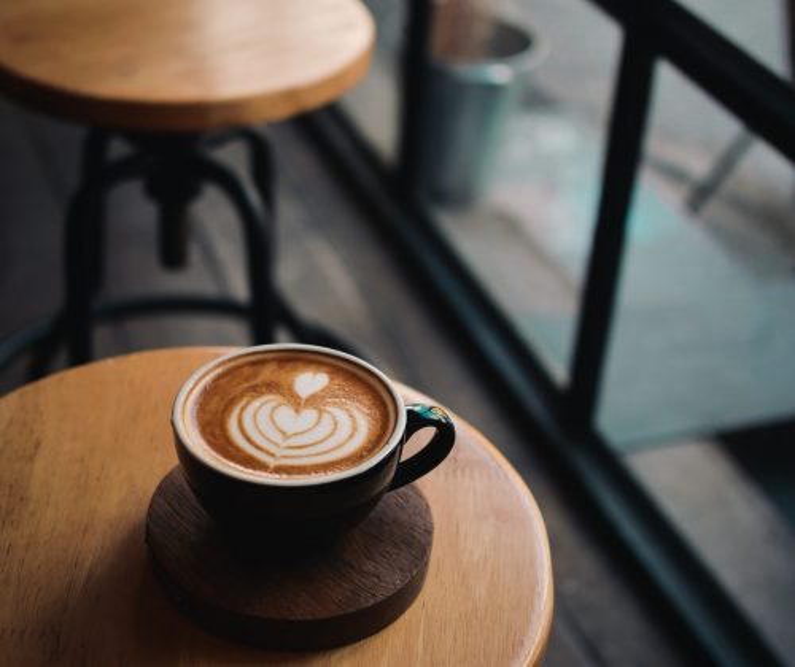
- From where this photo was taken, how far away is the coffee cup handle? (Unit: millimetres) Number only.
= 824
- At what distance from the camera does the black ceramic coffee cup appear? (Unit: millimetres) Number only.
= 770
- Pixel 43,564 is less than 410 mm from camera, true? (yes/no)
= no
